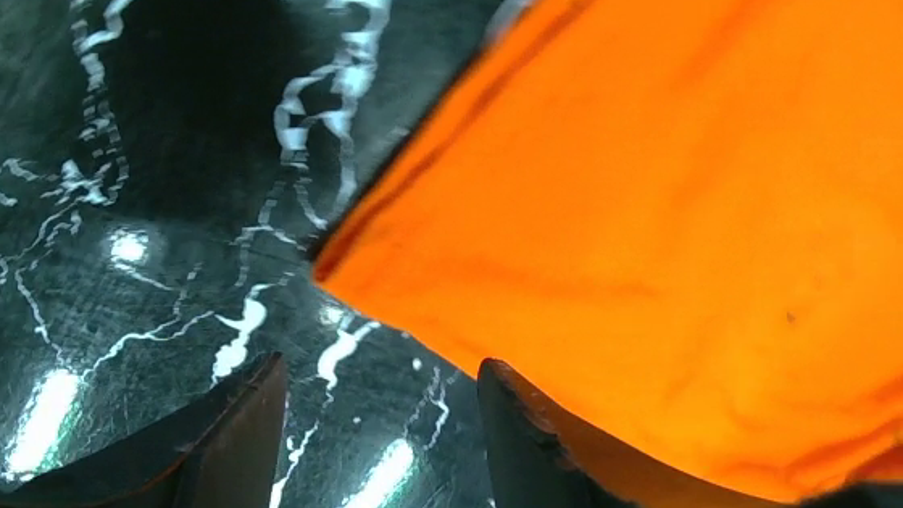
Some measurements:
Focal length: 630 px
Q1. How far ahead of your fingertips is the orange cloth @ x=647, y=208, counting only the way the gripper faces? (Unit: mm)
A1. Estimated 77 mm.

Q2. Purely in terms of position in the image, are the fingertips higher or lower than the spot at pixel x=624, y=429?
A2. The fingertips are higher in the image.

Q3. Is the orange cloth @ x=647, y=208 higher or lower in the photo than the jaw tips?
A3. The orange cloth @ x=647, y=208 is higher in the photo.

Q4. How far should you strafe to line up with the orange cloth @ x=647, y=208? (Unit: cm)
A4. Estimate: 8.9 cm to the right.

